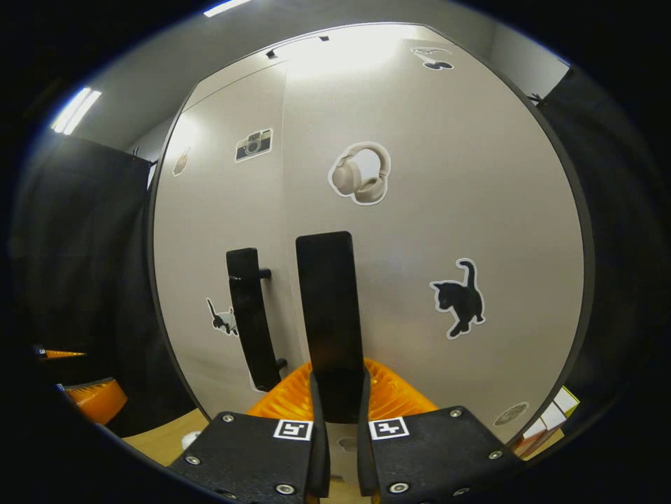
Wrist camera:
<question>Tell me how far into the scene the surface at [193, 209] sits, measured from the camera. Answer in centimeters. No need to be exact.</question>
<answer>23 centimeters</answer>
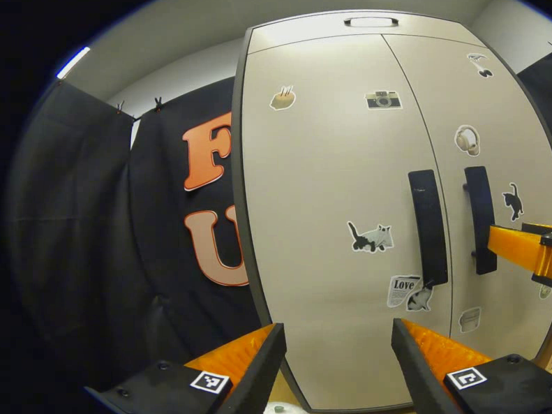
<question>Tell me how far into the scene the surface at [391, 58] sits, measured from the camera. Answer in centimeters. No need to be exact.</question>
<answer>24 centimeters</answer>
